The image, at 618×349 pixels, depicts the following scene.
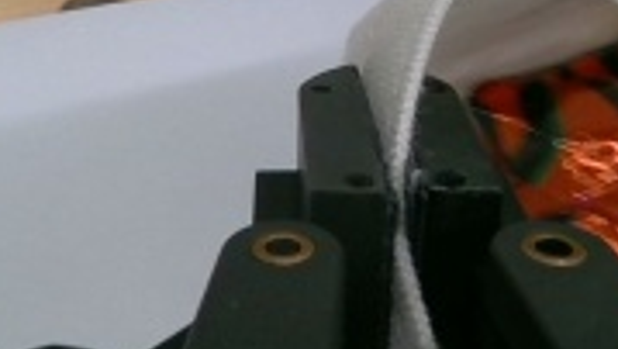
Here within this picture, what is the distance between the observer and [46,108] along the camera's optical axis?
30.5 centimetres

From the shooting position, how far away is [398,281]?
0.086 metres

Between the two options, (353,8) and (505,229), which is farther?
(353,8)

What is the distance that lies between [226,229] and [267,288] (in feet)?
0.752

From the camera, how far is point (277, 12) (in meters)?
0.400

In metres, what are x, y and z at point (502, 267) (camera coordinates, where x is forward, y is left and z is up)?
(0.073, -0.019, -0.009)

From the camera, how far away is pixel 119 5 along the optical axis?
36.3 centimetres

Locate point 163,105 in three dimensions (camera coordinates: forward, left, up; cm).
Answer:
(32.8, 6.4, 3.1)

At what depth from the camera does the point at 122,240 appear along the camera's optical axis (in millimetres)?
278

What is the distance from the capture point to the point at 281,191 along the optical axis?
3.77 inches

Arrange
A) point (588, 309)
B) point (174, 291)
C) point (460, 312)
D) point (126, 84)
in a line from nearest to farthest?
1. point (588, 309)
2. point (460, 312)
3. point (174, 291)
4. point (126, 84)

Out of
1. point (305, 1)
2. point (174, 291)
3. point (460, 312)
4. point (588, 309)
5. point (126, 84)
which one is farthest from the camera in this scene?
point (305, 1)

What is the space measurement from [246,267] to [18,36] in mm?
291

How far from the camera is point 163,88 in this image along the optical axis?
1.100ft

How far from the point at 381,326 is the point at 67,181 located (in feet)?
0.734

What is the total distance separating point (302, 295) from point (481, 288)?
0.067 ft

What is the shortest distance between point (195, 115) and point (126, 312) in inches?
4.01

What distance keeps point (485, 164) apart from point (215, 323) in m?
0.039

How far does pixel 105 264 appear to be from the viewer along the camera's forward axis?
0.270m

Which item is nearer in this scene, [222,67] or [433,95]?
[433,95]

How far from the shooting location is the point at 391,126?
0.094 meters

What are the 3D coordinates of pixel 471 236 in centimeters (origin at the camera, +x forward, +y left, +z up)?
(8.4, -1.8, -0.7)

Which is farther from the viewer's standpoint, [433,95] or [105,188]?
[105,188]
